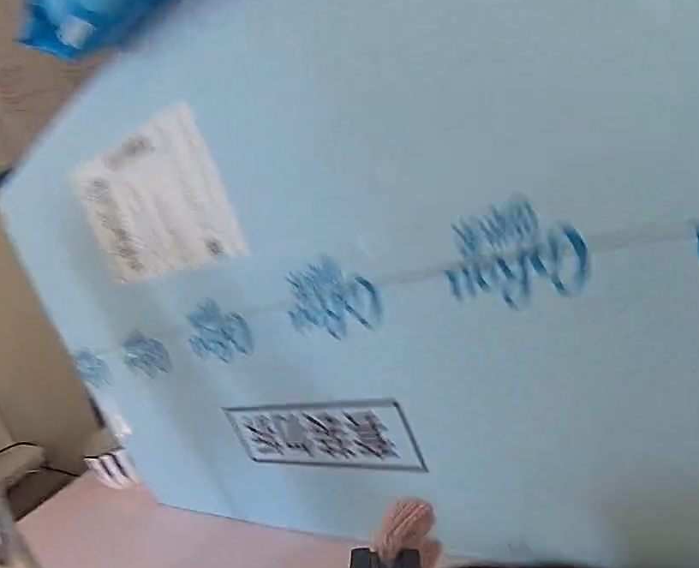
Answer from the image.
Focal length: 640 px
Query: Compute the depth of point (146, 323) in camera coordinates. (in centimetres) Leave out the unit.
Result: 39
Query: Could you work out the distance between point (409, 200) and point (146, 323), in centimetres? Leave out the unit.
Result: 21
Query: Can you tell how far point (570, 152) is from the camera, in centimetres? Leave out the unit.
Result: 19
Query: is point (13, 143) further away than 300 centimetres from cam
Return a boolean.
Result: false
